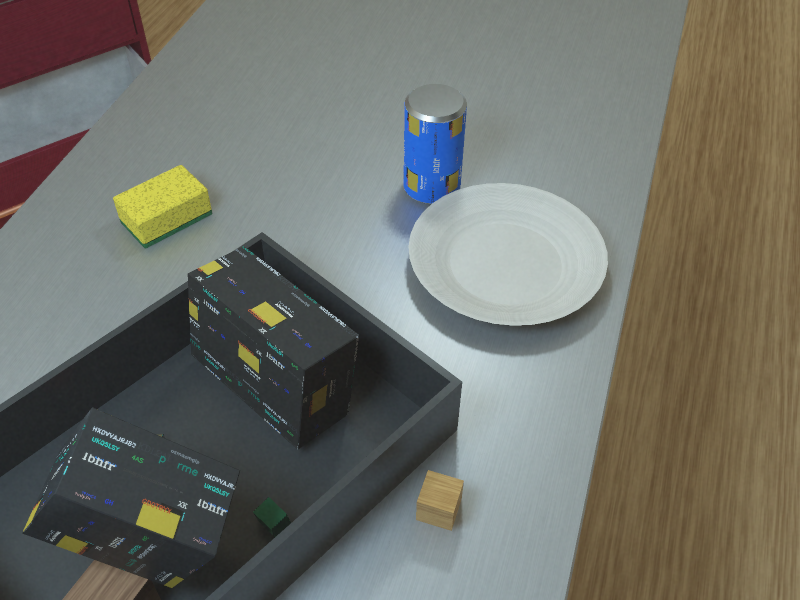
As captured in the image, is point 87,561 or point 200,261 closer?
point 87,561

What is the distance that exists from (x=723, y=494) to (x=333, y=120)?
0.90m

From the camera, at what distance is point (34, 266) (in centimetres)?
92.9

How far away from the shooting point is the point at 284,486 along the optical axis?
75.7 cm

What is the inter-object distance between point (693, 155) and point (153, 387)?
1569mm

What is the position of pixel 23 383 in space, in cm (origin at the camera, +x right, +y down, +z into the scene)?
(-35.6, 7.9, 82.9)

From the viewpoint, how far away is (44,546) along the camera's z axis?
2.358 feet

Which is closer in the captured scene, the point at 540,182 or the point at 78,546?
the point at 78,546

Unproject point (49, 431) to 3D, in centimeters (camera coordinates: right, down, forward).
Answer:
(-31.0, 11.6, 77.6)

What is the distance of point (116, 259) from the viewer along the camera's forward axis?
36.89 inches

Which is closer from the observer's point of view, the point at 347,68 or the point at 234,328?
the point at 234,328

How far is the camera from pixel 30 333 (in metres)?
0.87

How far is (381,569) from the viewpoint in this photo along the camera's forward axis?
0.71 m

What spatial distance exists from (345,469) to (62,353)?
1.014 ft

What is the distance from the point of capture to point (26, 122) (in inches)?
70.02

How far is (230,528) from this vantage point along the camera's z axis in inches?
28.76

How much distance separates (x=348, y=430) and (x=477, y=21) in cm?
70.7

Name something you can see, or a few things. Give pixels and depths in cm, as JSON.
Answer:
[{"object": "sponge", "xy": [163, 206], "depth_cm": 93.6}, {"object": "box", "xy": [134, 500], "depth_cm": 59.1}]
